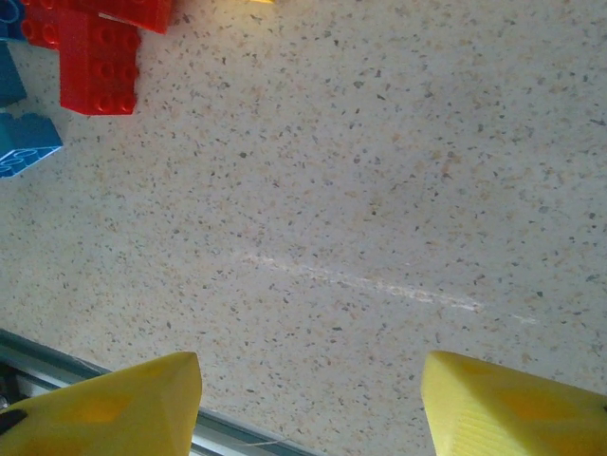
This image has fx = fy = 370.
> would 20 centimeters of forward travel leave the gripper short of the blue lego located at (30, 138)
No
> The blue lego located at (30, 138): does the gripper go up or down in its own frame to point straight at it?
Up
